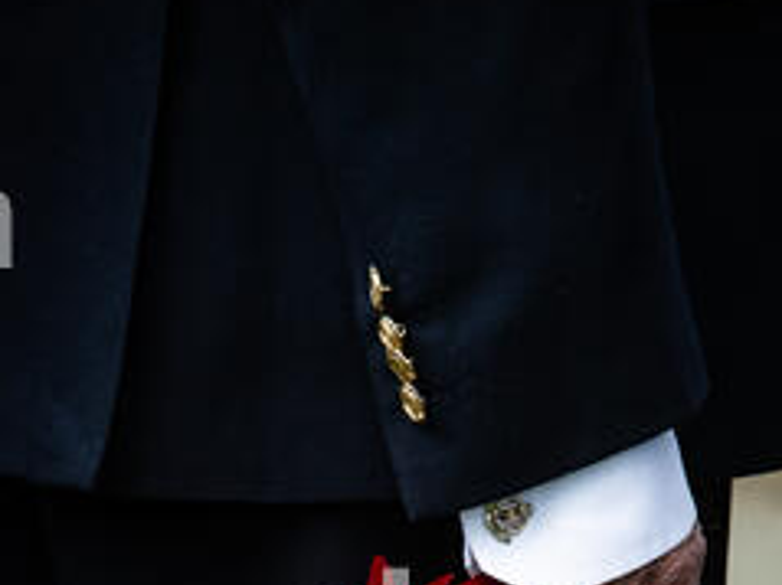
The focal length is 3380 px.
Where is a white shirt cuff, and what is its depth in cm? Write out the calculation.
Position in the image: (584, 521)
Endpoints: (472, 563), (688, 488)
Apparent span = sqrt((688 - 472)^2 + (563 - 488)^2) = 229 px
True span: about 10.0 cm
Depth = focal length * true span / apparent span = 3380 * 10.0 / 229 = 147.6 cm
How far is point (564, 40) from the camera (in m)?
1.420
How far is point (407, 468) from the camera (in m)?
1.470
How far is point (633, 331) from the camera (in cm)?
145.8
